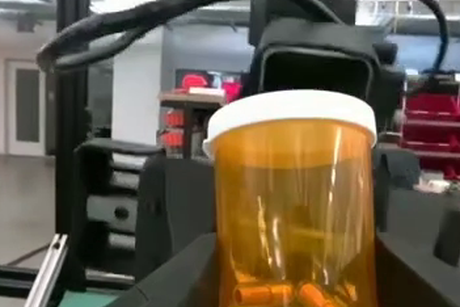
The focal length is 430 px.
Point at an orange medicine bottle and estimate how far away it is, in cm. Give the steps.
Position in the image: (290, 143)
Edge pixels: (219, 250), (374, 246)
Size in pixels = √((374 − 219)² + (250 − 246)²) = 155 px
Actual size ≈ 3.4 cm
Distance = focal length × actual size ÷ size in pixels = 430 × 3.4 ÷ 155 = 9.4 cm
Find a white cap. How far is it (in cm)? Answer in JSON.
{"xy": [295, 104], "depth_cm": 9.1}
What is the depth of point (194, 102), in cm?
258.4
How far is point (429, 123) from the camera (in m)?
4.057
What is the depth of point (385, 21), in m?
4.884
